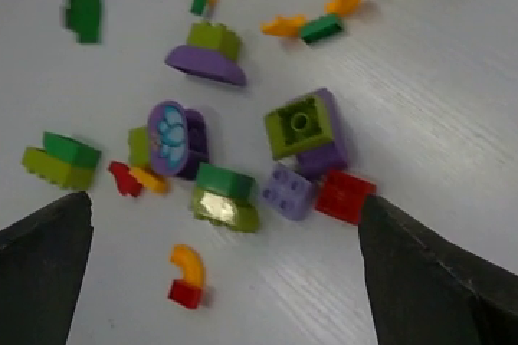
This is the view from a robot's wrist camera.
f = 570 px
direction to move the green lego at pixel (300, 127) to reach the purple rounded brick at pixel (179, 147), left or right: left
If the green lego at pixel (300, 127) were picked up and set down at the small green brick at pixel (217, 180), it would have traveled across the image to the left.
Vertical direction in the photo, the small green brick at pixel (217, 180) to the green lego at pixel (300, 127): up.
